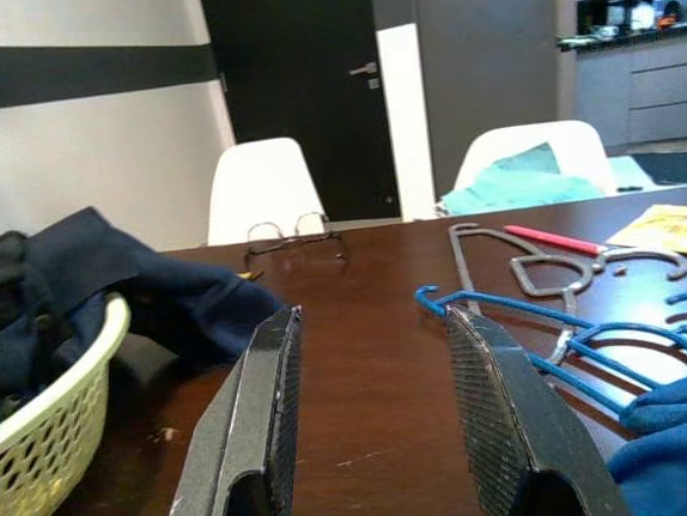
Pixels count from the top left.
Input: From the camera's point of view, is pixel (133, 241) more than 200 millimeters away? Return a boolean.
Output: True
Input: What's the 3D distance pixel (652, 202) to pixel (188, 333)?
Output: About 515 millimeters
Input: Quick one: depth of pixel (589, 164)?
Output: About 884 millimeters
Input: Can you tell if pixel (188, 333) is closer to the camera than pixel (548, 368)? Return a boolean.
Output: False
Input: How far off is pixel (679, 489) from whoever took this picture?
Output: About 185 millimeters
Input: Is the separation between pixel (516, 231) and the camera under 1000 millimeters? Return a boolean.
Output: True
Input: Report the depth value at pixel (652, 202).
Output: About 555 millimeters
